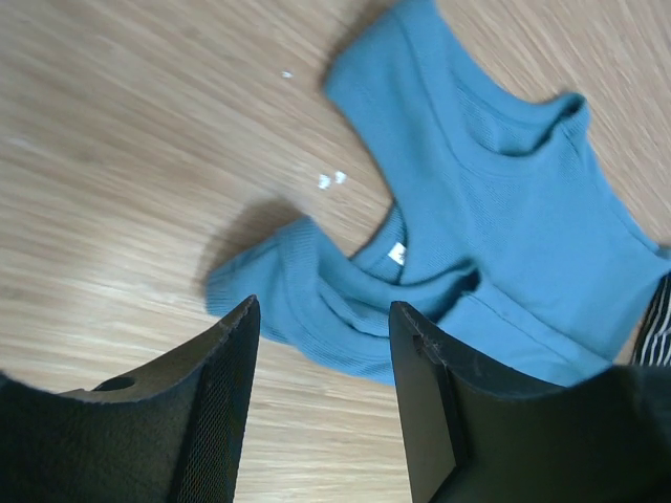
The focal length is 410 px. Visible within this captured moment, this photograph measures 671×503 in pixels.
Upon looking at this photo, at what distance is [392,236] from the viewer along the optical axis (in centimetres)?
26.8

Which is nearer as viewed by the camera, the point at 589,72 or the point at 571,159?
the point at 589,72

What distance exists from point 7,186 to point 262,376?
16.6 cm

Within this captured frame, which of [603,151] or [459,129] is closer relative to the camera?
[459,129]

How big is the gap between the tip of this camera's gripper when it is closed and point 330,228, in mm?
103

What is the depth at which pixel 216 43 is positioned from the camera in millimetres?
183

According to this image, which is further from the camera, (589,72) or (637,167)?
(637,167)

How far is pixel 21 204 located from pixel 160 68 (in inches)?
3.21

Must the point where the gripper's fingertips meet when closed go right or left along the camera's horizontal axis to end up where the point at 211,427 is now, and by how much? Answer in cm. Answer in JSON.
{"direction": "left", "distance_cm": 2.3}

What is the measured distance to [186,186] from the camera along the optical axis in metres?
0.198

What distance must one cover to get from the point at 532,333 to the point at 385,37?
1.020ft

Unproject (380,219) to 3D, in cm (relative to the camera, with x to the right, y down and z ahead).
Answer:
(2.8, -2.2, 26.2)

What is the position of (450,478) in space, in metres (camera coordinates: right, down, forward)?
(0.021, 0.041, 0.075)

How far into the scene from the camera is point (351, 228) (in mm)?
254

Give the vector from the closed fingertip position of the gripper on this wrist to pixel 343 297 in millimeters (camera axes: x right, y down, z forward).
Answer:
(8, 8, 105)

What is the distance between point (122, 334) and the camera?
0.681 feet

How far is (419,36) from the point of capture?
19.9cm

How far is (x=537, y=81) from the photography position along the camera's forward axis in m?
0.288

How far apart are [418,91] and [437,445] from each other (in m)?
0.186

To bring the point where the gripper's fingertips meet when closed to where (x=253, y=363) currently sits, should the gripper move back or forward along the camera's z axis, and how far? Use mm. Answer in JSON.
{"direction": "back", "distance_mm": 18}

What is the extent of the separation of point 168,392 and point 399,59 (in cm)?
19.2

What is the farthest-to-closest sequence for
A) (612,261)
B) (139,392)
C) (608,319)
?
1. (608,319)
2. (612,261)
3. (139,392)

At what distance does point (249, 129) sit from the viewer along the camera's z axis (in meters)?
0.203

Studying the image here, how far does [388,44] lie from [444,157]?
0.083 m

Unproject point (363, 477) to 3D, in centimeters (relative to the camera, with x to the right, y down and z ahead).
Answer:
(2.3, 19.0, 34.8)

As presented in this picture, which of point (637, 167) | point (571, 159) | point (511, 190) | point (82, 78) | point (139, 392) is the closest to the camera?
point (139, 392)

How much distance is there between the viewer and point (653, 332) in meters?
0.515
